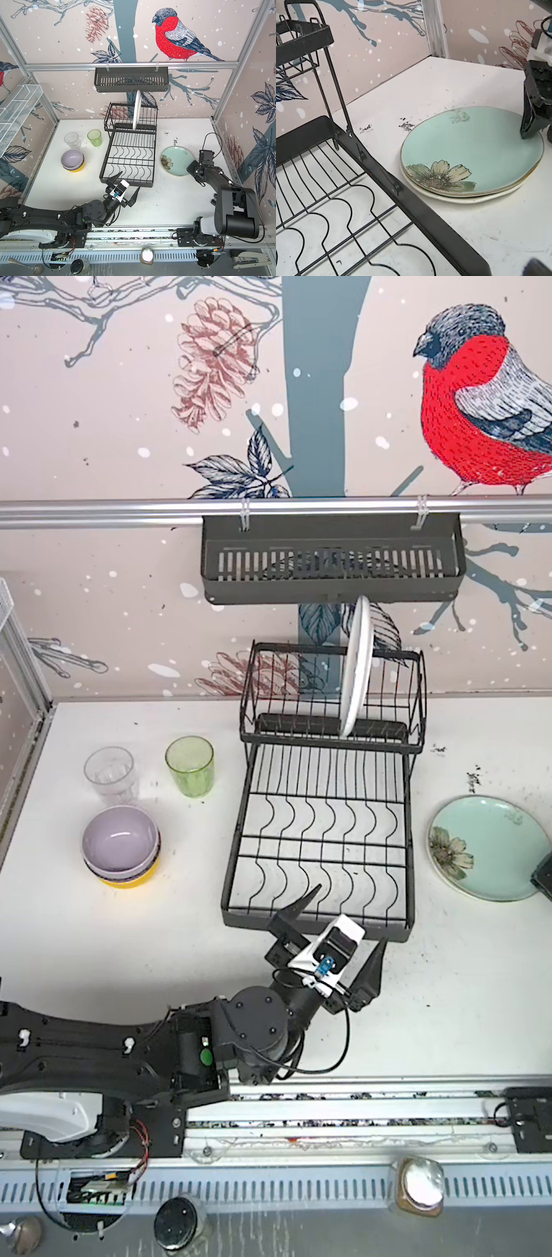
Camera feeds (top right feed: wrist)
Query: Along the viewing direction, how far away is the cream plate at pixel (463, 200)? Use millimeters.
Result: The cream plate at pixel (463, 200) sits about 391mm away.
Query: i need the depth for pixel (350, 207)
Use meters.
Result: About 0.418m.
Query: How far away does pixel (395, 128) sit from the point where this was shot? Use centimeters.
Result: It's roughly 59.4cm from the lens.
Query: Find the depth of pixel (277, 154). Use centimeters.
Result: About 51.1cm.
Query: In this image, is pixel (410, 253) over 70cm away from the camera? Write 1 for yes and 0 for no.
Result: 0
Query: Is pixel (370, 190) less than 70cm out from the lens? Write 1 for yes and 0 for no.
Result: 1
